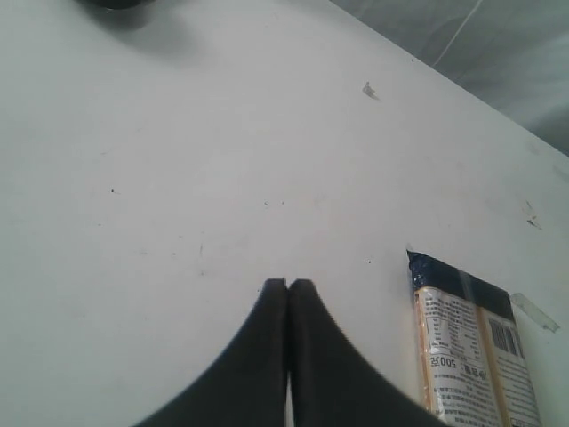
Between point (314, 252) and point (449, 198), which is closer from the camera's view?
point (314, 252)

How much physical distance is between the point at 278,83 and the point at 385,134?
0.130 m

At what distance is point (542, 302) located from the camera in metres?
0.404

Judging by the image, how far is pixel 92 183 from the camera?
26.8 centimetres

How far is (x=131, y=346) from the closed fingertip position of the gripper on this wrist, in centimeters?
13.1

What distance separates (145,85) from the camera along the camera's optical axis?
34.9 centimetres

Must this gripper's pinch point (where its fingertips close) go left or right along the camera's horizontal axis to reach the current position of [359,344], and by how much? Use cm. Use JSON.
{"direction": "right", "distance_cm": 4.7}

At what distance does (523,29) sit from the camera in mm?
674

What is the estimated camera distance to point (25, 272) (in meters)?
0.218

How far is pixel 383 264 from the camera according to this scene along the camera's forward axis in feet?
1.111

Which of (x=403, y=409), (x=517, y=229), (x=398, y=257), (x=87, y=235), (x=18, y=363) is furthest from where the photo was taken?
(x=517, y=229)

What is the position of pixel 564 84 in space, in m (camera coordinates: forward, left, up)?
(0.695, -0.443, 0.171)

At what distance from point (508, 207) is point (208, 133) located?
35.3cm

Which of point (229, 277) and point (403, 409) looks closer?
point (403, 409)

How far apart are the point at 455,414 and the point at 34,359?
0.723 ft

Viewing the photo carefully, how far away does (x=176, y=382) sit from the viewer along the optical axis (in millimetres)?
216

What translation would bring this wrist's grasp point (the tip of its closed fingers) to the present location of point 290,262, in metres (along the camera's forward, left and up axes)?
(0.178, -0.003, -0.015)

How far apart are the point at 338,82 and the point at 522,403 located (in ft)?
1.181

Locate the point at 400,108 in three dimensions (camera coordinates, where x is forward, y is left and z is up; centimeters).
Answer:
(53.8, -14.4, 10.4)

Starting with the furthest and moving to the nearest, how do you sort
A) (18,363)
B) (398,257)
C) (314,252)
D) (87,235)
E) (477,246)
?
(477,246) > (398,257) > (314,252) > (87,235) > (18,363)

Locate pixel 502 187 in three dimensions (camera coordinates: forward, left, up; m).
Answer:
(0.524, -0.261, 0.008)

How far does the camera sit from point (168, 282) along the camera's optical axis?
0.248 meters

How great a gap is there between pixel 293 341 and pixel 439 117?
542 millimetres

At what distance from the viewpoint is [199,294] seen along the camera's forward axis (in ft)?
0.827

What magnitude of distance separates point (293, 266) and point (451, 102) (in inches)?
17.50

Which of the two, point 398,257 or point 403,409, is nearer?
point 403,409

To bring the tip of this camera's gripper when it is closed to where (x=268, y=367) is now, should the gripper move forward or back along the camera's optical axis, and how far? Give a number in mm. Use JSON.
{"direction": "back", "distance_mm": 44}
